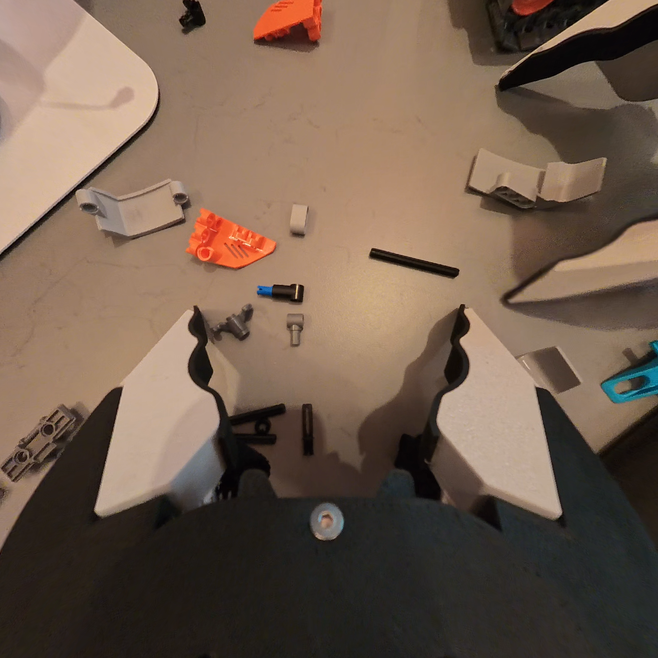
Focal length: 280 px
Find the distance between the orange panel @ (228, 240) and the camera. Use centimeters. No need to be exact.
15 cm.
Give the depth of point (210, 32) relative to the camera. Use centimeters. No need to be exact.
17 cm.
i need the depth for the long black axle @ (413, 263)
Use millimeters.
143 mm.
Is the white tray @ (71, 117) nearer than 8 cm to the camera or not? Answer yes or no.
No.
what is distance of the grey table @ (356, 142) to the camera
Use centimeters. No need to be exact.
16 cm.
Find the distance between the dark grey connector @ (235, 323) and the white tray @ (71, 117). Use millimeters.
155 mm.
